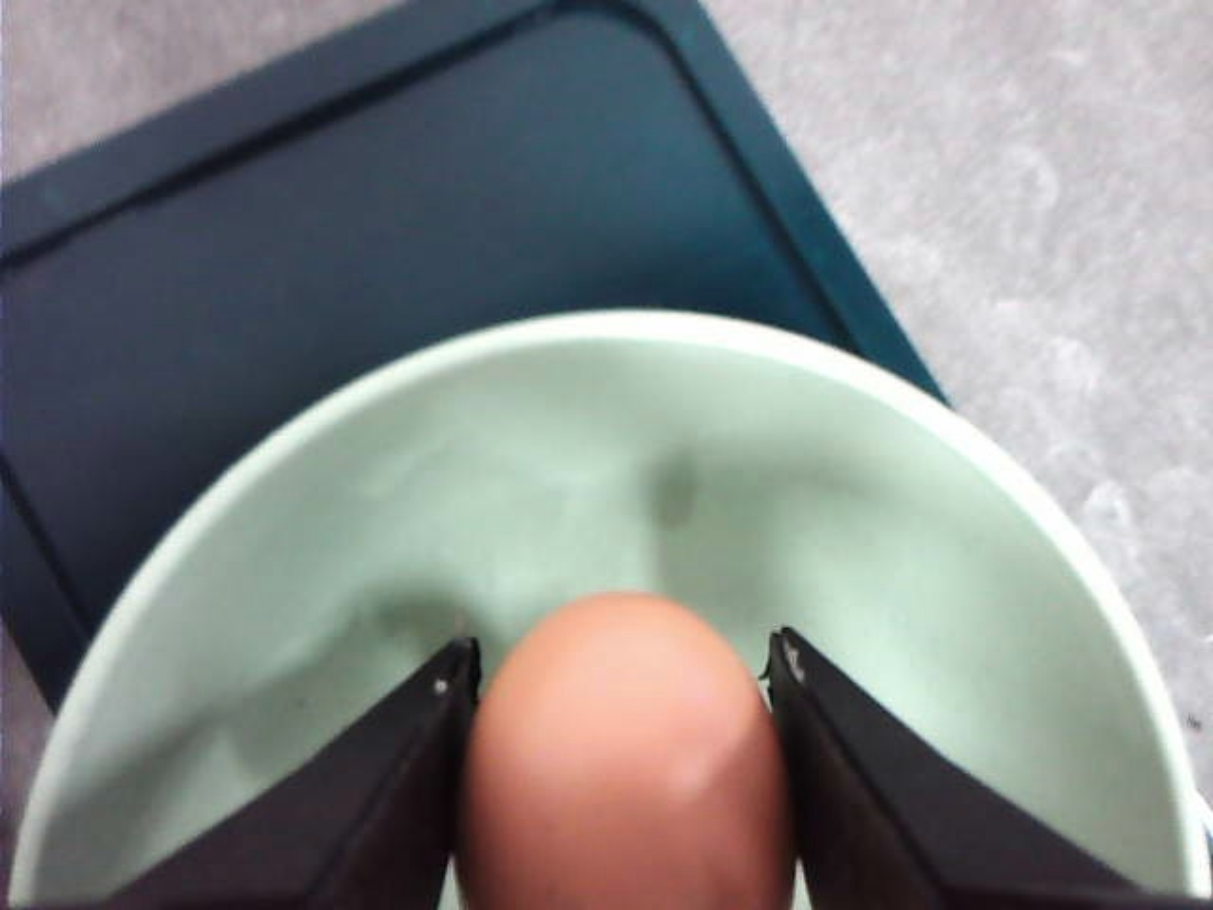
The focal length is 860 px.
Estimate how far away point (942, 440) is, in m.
0.107
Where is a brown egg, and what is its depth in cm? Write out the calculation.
Location: (626, 782)
Endpoints: (469, 751), (779, 751)
Size in pixels = 779 − 469 = 310 px
Actual size ≈ 3.8 cm
Depth = focal length × actual size ÷ size in pixels = 860 × 3.8 ÷ 310 = 10.5 cm
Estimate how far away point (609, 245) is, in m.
0.167
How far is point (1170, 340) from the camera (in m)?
0.183
